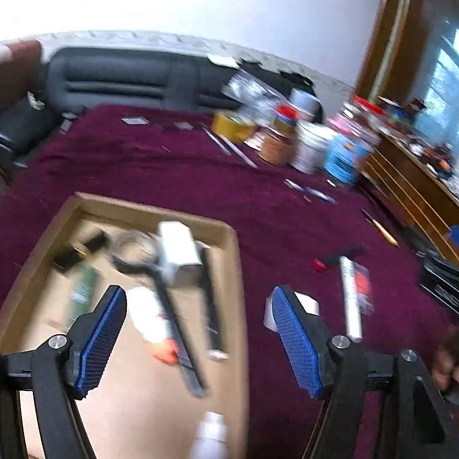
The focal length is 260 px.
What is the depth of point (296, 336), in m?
0.081
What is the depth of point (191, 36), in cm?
133.8
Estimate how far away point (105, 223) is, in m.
0.321
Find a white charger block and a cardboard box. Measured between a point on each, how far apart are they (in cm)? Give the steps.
White charger block: at (180, 259), depth ≈ 25.4 cm
Cardboard box: at (143, 417), depth ≈ 16.8 cm
Difference in the image plane ≈ 12.9 cm
Depth difference = 25.4 - 16.8 = 8.6 cm
Distance = sqrt(difference in the image plane^2 + depth difference^2) = sqrt(12.9^2 + 8.6^2) = 15.5 cm
